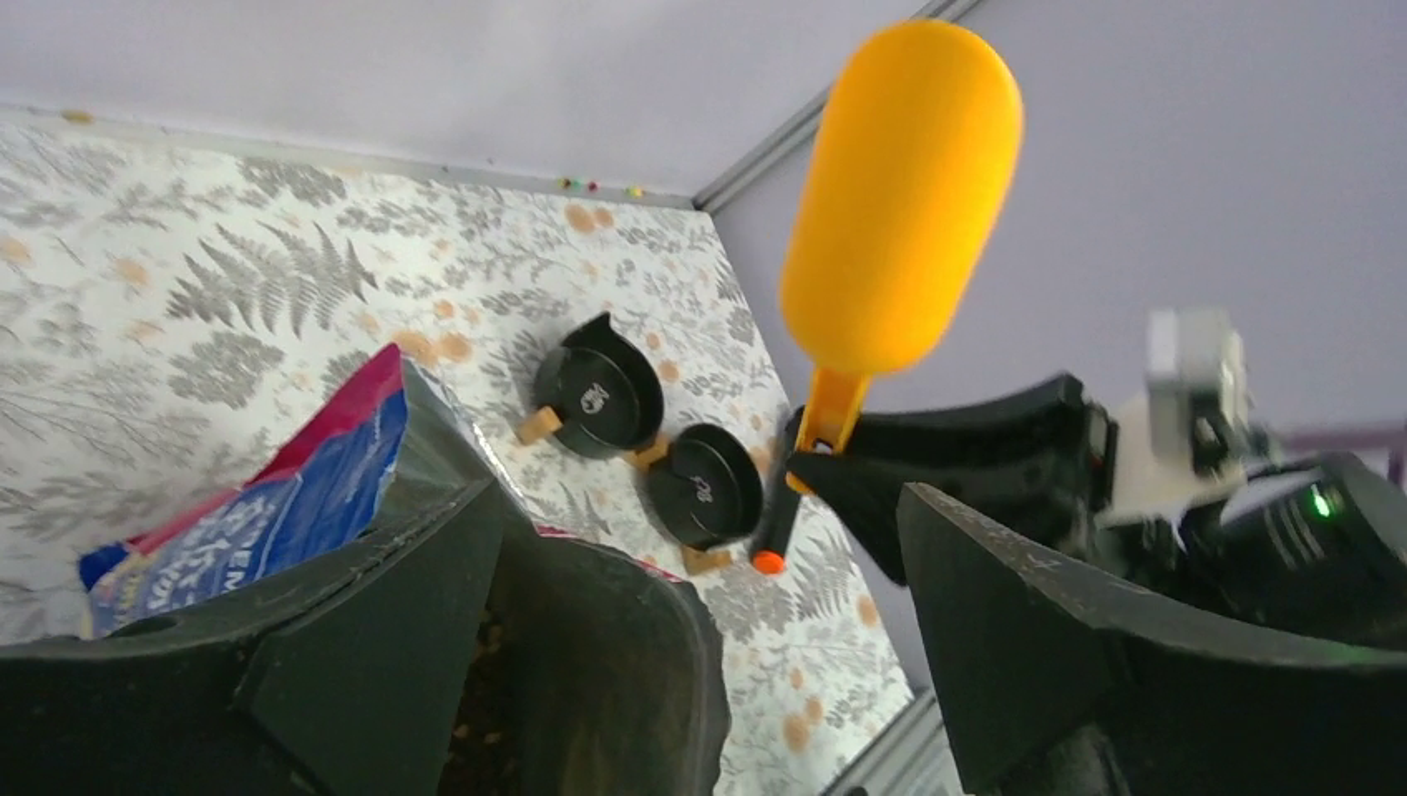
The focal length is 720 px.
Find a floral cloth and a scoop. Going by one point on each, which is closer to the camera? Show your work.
Floral cloth: pixel (213, 274), depth ≈ 51.5 cm
Scoop: pixel (921, 120), depth ≈ 18.6 cm
Comparison: 18.6 < 51.5
Answer: scoop
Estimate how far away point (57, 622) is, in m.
0.39
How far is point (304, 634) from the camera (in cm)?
7.6
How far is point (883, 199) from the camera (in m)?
0.20
